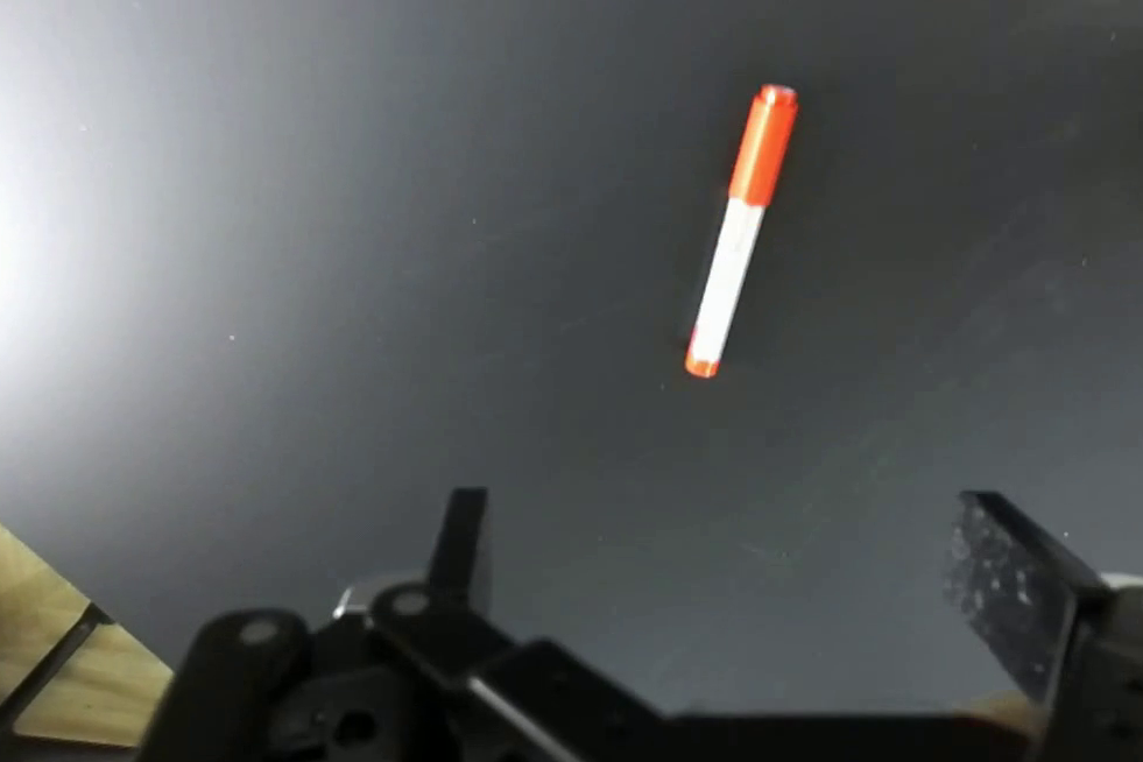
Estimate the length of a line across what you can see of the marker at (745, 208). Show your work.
True span ≈ 14.0 cm
Edge pixels: (698, 375), (780, 86)
Span in pixels = √((780 − 698)² + (375 − 86)²) = 300 px
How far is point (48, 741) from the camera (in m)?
1.681
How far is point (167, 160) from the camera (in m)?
0.386
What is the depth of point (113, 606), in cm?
53.6
